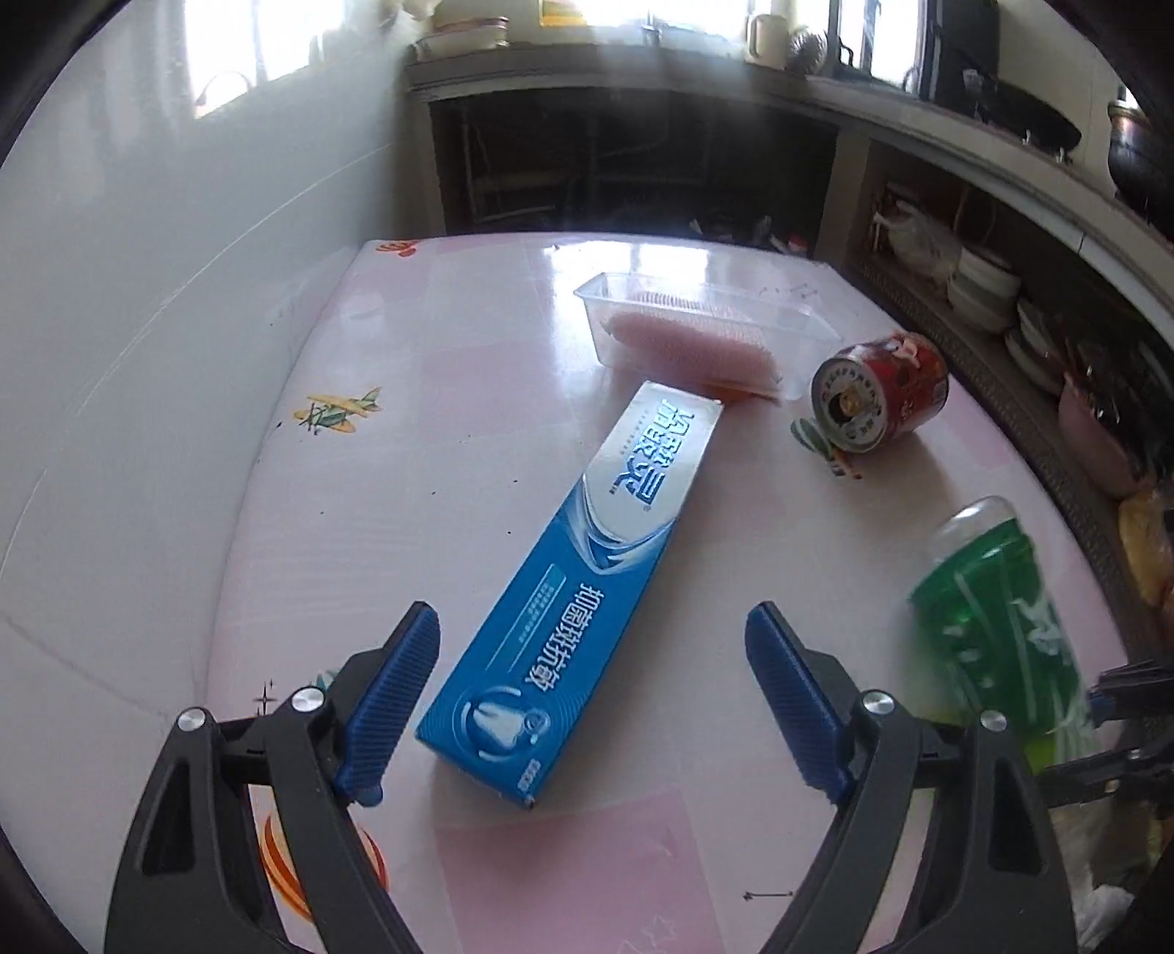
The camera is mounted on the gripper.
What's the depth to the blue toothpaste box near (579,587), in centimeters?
approx. 16.2 cm

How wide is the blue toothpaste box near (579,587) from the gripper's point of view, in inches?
approx. 1.8 in

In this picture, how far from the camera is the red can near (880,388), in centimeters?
approx. 20.4 cm

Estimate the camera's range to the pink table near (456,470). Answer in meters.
approx. 0.239 m

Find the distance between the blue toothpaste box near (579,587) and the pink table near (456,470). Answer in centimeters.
approx. 11.3 cm

